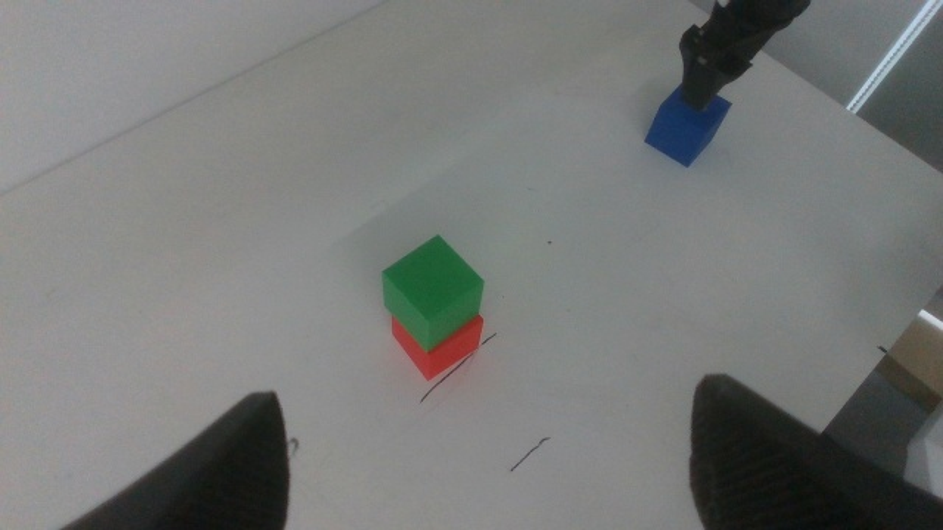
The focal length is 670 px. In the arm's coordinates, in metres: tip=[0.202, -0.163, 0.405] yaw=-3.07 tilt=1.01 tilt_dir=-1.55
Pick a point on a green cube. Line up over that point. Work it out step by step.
Green cube: pixel (433, 287)
Spot straight below the gripper: below the picture
Gap right in the picture ≈ -0.014 m
Gap up in the picture ≈ 0.195 m
Picture right, in the arm's axes = (cos(yaw), sin(yaw)) = (cos(-3.07), sin(-3.07)) = (-0.997, -0.072)
Picture up, in the arm's axes = (-sin(yaw), cos(yaw)) = (0.072, -0.997)
Move = gap right × picture right + gap up × picture up = -0.014 × (-0.997, -0.072) + 0.195 × (0.072, -0.997) = (0.028, -0.193) m
Goal = tip + move = (0.202, -0.163) + (0.028, -0.193) = (0.230, -0.356) m
Length of the move = √(0.028² + (-0.193)²) = 0.195 m
Lined up already (within 0.02 m)? 0.195 ≥ 0.02, so no
